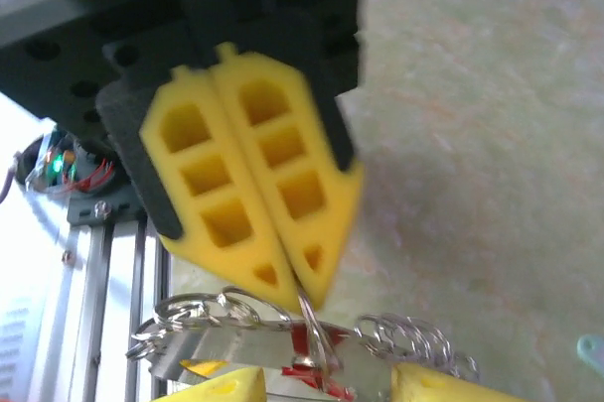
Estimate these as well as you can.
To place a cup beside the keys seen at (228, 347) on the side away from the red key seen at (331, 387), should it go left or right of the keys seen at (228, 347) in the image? left
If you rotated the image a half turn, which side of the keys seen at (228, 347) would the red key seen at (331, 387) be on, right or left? left
